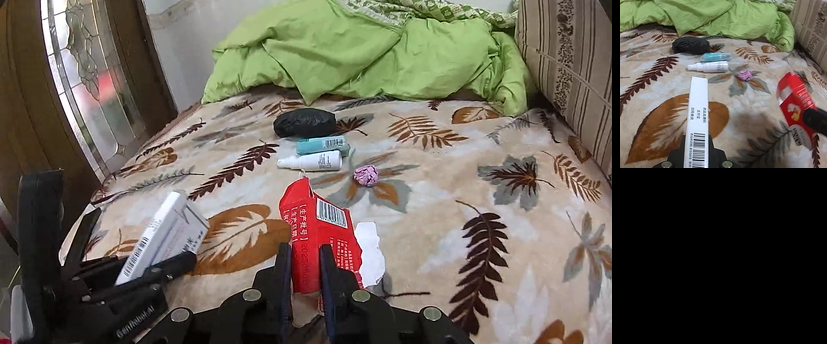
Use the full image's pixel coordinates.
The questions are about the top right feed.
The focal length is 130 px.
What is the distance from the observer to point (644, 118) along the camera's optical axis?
0.557 ft

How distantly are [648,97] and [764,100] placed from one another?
0.23m

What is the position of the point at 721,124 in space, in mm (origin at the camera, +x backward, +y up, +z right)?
(-198, -63, -3)

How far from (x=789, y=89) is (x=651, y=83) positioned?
0.25 meters

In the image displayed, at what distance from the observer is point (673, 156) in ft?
0.24

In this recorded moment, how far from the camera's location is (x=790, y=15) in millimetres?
688

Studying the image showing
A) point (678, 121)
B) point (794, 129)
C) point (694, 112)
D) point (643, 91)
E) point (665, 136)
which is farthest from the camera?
point (643, 91)

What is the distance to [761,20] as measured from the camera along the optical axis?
0.63m

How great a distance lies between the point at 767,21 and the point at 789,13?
10.99 inches

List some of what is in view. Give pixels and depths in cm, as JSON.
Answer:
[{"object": "long white box", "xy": [697, 133], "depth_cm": 7.4}, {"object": "torn red box", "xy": [794, 110], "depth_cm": 12.8}]

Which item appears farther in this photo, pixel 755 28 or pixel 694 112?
pixel 755 28

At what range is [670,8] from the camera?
0.47 metres

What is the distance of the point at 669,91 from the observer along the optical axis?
0.24m

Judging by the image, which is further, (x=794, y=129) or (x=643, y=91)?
(x=643, y=91)

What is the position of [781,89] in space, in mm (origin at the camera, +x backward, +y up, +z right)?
(-143, -4, 69)

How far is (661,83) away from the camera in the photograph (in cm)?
25.4

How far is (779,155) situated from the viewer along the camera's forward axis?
0.561 feet

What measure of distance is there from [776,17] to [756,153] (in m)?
0.78
